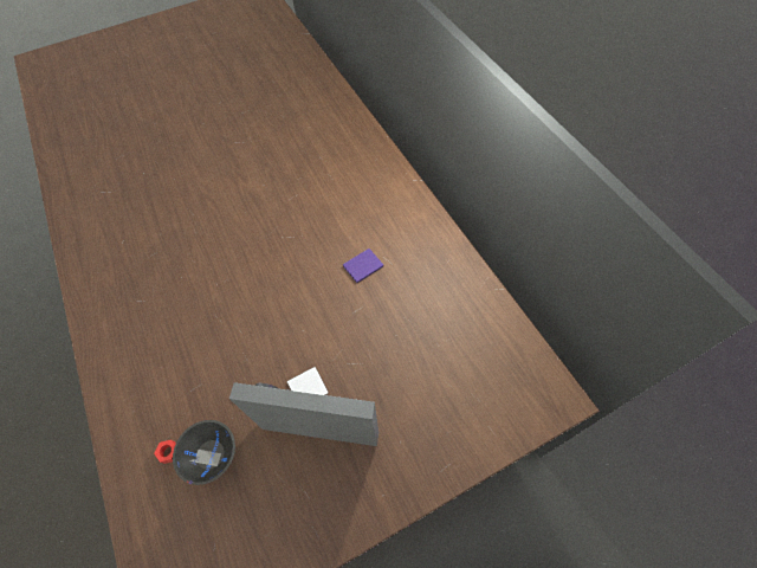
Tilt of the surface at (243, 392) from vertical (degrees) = 90
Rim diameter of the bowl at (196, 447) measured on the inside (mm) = 93
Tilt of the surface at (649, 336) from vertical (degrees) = 0
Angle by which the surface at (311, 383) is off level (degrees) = 0
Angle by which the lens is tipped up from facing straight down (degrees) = 30
